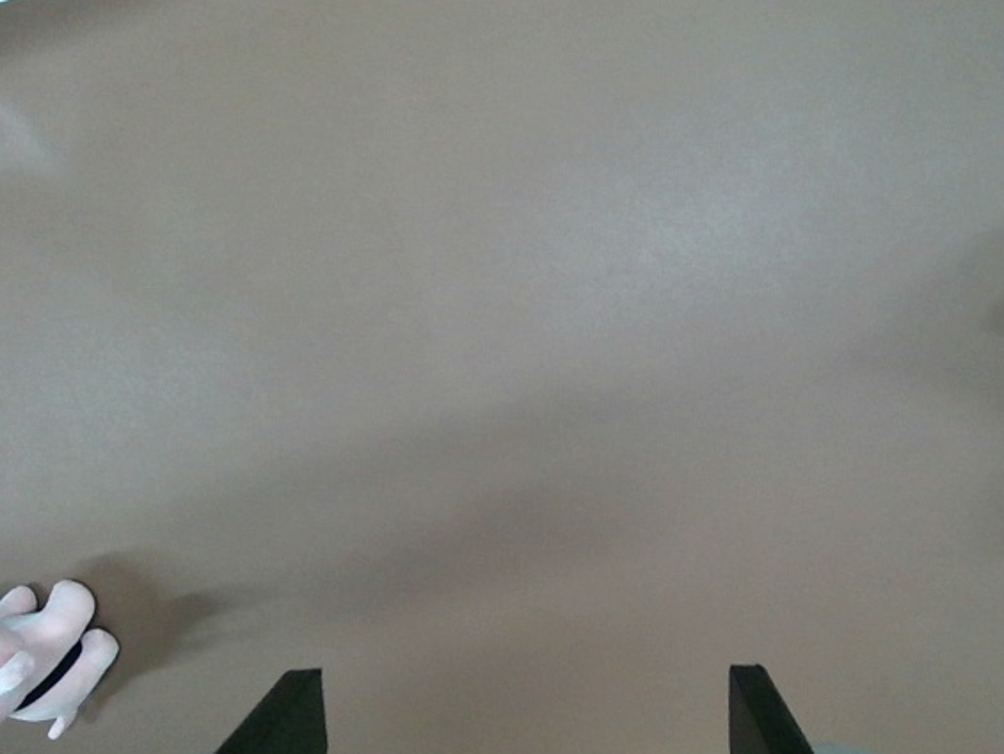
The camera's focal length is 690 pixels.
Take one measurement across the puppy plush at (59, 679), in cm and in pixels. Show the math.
True size ~ 15.2 cm
Opposite edges: (59, 582), (59, 737)
Apparent size = 737 - 582 = 155 px
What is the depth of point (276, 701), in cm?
13.3
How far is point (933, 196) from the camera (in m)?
0.569
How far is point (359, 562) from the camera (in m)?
0.644
